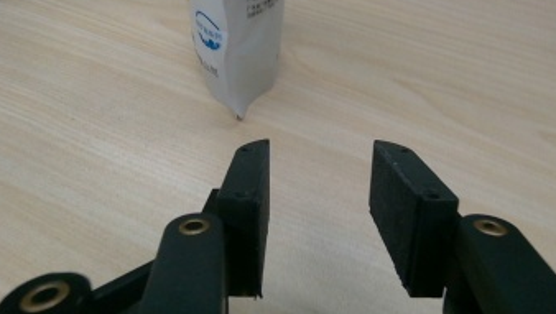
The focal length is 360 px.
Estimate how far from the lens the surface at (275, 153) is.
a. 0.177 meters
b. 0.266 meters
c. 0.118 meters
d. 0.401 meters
a. 0.177 meters
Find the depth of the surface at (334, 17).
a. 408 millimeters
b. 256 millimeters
b. 256 millimeters
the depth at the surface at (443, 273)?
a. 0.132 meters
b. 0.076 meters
b. 0.076 meters
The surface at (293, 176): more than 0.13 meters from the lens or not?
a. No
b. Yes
b. Yes
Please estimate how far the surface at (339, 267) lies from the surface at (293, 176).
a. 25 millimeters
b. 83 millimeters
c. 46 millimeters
c. 46 millimeters
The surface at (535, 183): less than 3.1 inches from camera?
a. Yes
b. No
b. No
